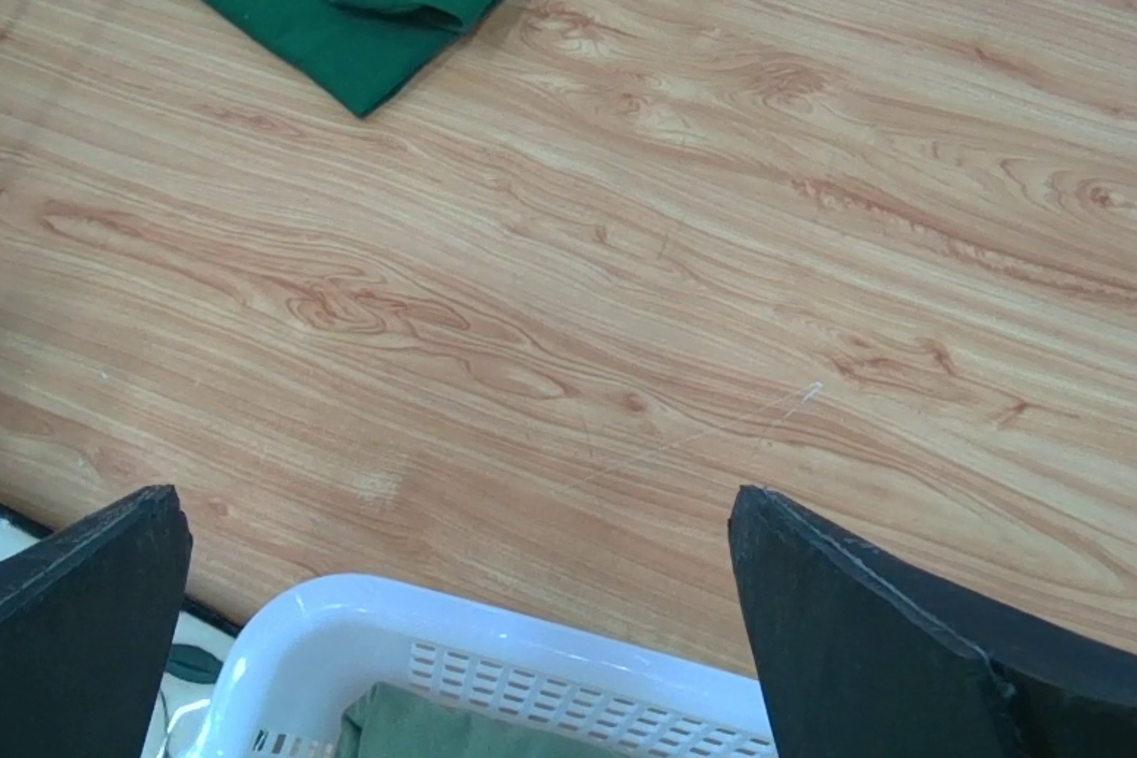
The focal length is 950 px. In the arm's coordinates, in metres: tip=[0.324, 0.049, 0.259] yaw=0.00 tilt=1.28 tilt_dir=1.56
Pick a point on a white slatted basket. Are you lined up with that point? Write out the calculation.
White slatted basket: at (353, 630)
Where the gripper would land if lowered straight down: (448, 642)
Offset right in the picture ≈ -0.029 m
Offset up in the picture ≈ 0.004 m
Picture right, in the arm's axes = (cos(yaw), sin(yaw)) = (cos(0.00), sin(0.00)) = (1.000, 0.000)
Picture up, in the arm's axes = (-sin(yaw), cos(yaw)) = (0.000, 1.000)
Move = offset right * picture right + offset up * picture up = -0.029 * (1.000, 0.000) + 0.004 * (0.000, 1.000) = (-0.029, 0.004) m
Target = tip + move = (0.324, 0.049) + (-0.029, 0.004) = (0.295, 0.053) m
Length of the move = sqrt((-0.029)^2 + 0.004^2) = 0.029 m
Lined up (within 0.02 m)? 0.029 >= 0.02, so no
